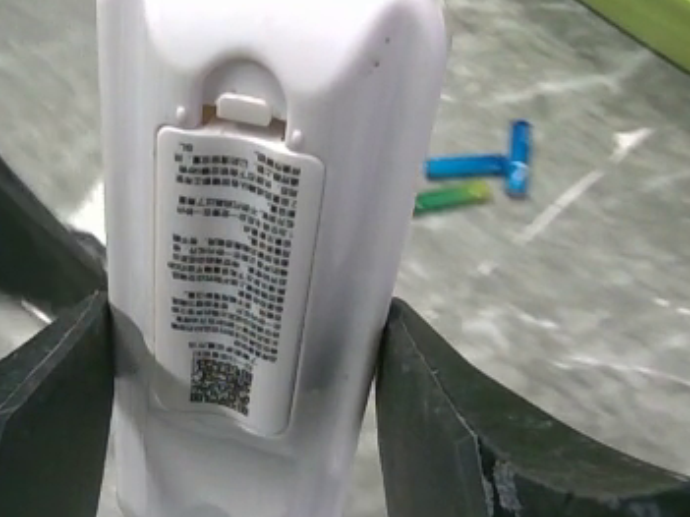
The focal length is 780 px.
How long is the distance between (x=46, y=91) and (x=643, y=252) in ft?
1.189

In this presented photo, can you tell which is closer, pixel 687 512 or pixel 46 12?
pixel 687 512

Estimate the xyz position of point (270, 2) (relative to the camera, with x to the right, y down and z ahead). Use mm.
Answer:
(-9, -32, 95)

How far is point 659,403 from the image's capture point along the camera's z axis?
37.7 centimetres

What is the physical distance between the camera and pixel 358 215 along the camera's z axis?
10.9 centimetres

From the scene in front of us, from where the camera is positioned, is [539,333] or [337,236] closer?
[337,236]

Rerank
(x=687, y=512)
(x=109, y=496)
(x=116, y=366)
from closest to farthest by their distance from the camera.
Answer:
(x=687, y=512)
(x=116, y=366)
(x=109, y=496)

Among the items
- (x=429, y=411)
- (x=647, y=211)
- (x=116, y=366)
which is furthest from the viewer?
(x=647, y=211)

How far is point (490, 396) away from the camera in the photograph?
9.7 cm

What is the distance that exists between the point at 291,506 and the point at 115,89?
8.6cm

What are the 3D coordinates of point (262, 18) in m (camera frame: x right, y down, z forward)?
(-0.010, -0.030, 0.095)

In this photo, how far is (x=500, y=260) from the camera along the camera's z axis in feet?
1.339

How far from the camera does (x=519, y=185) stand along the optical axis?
0.414 metres

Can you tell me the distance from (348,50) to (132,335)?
0.063 m

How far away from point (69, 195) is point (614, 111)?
313 mm

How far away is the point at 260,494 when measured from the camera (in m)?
0.147

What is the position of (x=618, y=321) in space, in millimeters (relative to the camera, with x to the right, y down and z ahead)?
(132, 30, 392)

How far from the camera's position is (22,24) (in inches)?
19.54

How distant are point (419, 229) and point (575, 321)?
90 mm

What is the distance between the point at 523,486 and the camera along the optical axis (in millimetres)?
65

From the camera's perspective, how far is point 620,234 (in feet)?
1.337

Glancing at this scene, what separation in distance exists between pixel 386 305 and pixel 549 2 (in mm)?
388

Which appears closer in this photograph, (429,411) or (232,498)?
(429,411)
